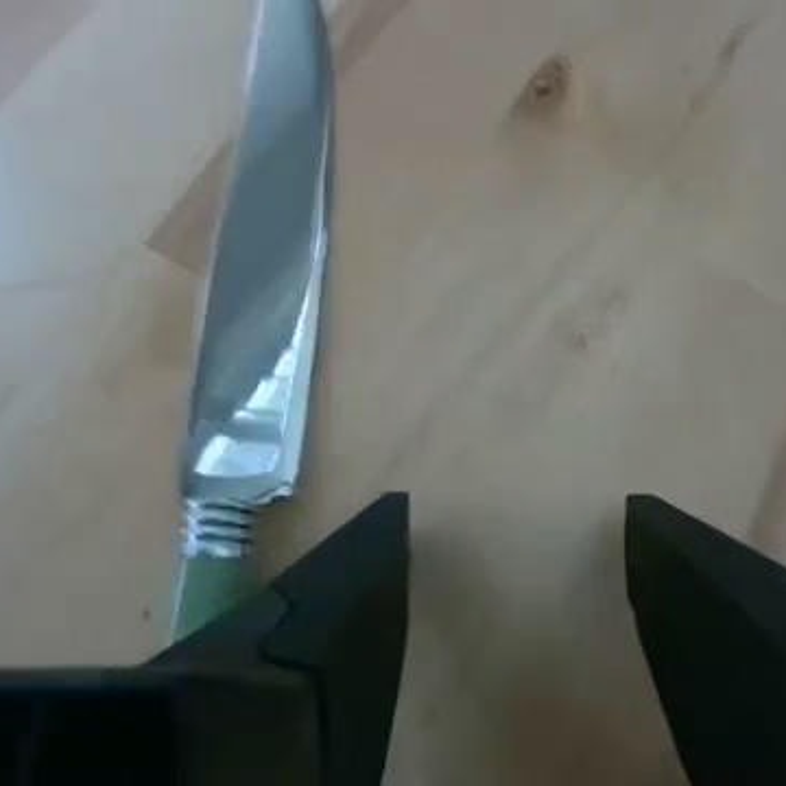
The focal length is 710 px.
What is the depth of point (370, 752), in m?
0.076
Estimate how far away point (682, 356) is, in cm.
12.2
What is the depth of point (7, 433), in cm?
11.7
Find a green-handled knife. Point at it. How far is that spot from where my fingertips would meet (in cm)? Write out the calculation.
Where the fingertips would meet: at (521, 523), depth ≈ 11.0 cm
Green-handled knife: at (258, 359), depth ≈ 11.8 cm
Ahead = object depth − fingertip depth = 11.8 − 11.0 = 0.8 cm
Right of the fingertips ≈ -4.3 cm
Down from the fingertips ≈ -2.6 cm
Distance = √(ahead² + right² + down²) = √(0.8² + (-4.3)² + (-2.6)²) = 5.1 cm
